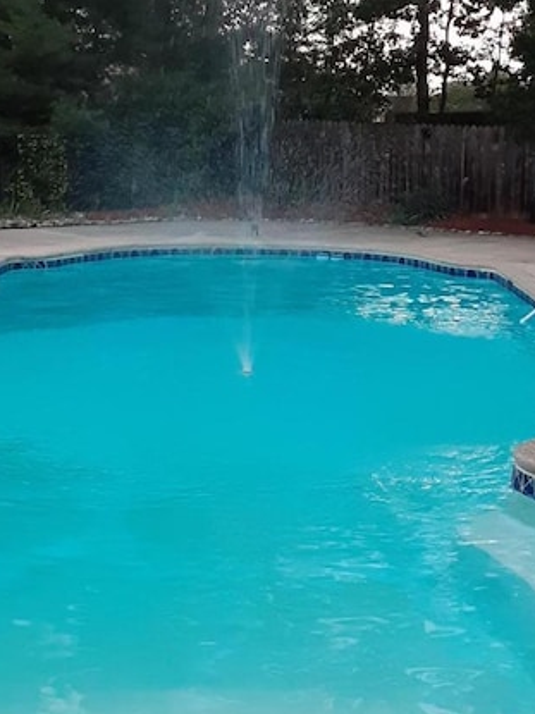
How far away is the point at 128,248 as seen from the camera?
37.8ft

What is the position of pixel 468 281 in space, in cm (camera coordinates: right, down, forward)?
(190, -72, 1019)

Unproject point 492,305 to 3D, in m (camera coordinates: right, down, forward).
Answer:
(1.90, -0.45, 9.15)

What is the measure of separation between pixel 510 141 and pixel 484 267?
17.3 ft

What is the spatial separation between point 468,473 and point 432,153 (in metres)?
10.7

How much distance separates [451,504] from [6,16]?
12766mm

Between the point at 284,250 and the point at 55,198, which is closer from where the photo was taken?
the point at 284,250

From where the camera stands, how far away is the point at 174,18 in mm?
16718

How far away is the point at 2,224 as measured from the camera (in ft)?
45.1

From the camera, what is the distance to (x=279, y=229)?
1375 cm

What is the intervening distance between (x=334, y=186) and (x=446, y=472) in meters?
11.2

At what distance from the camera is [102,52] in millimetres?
16518

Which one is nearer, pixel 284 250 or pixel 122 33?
pixel 284 250

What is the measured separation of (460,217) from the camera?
14.9 m

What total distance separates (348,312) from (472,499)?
14.7 feet

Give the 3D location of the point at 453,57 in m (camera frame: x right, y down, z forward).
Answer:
(3.02, -4.86, 17.16)

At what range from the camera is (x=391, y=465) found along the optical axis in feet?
17.8

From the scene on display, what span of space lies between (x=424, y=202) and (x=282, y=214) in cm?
225

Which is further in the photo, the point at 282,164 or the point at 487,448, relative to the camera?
the point at 282,164

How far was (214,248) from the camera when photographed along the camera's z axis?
38.8 ft

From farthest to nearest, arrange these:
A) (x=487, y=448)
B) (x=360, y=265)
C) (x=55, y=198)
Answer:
(x=55, y=198) → (x=360, y=265) → (x=487, y=448)

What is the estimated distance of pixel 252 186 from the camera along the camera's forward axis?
1627 cm

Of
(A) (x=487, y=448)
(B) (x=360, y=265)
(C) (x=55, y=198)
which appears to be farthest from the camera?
(C) (x=55, y=198)
